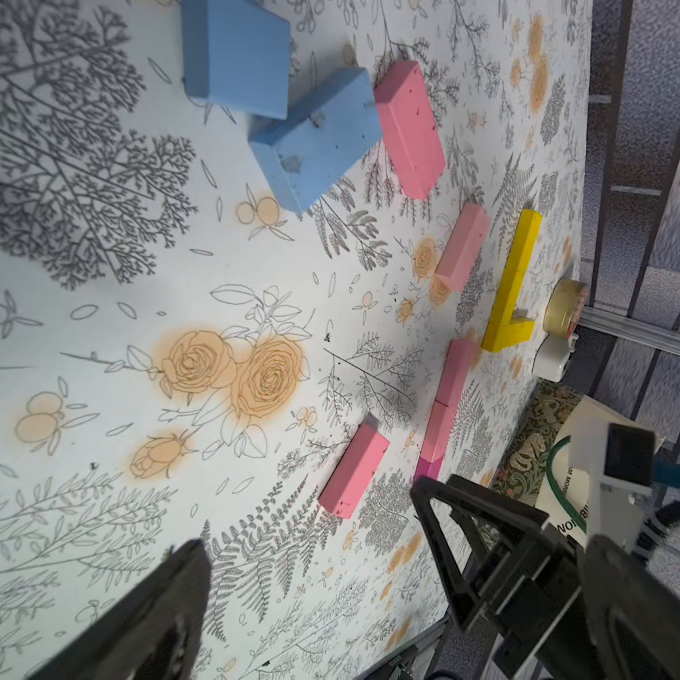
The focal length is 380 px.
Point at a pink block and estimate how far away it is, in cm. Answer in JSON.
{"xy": [410, 133], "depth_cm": 20.1}
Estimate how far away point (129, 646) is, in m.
0.071
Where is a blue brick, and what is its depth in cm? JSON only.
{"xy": [308, 147], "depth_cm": 15.4}
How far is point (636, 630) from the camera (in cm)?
7.1
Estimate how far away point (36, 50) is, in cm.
9.6
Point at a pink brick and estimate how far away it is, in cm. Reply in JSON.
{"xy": [471, 228], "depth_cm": 29.5}
